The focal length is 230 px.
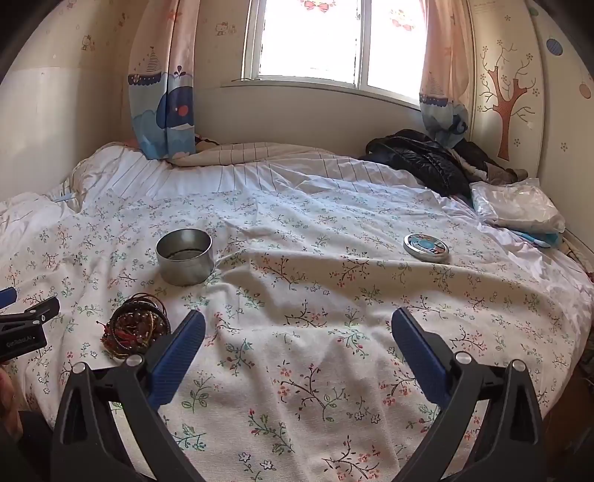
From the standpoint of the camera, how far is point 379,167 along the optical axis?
0.856 m

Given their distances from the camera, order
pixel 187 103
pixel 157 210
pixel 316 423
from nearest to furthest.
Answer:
pixel 316 423, pixel 157 210, pixel 187 103

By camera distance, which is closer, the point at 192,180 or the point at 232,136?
the point at 192,180

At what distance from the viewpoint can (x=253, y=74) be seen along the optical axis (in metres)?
1.025

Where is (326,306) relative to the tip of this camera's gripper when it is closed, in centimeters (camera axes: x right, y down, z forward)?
(3.7, 4.0, 16.8)

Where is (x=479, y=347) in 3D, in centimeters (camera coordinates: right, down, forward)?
(21.4, 11.8, 18.8)

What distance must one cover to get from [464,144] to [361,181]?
91.5 centimetres

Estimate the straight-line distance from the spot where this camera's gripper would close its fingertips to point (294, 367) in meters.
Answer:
0.105

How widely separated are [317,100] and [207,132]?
2.033ft

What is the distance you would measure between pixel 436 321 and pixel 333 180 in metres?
0.627

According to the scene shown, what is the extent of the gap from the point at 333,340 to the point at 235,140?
3.798 feet

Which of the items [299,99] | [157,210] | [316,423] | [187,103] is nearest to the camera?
[316,423]

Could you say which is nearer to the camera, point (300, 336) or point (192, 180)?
point (300, 336)

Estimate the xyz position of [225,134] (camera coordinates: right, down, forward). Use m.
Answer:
(-0.391, -0.613, 1.068)

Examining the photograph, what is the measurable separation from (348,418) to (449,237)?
48.9cm

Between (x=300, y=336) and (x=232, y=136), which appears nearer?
(x=300, y=336)

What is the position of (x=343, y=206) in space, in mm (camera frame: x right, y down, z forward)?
(125, -116, 612)

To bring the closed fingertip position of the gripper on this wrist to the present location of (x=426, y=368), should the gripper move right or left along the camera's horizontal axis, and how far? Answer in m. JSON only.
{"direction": "right", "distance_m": 0.049}

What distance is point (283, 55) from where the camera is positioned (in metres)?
1.023

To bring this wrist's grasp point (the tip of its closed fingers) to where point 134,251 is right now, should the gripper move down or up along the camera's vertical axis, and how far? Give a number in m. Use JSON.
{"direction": "up", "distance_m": 0.031}

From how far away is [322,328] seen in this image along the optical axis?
0.812 ft

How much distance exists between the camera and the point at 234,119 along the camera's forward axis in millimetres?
1038

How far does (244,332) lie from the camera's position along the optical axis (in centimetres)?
23.6

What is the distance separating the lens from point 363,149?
1196mm

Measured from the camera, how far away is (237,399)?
166 mm

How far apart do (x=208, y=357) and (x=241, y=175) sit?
726 mm

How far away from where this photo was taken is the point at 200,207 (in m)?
0.569
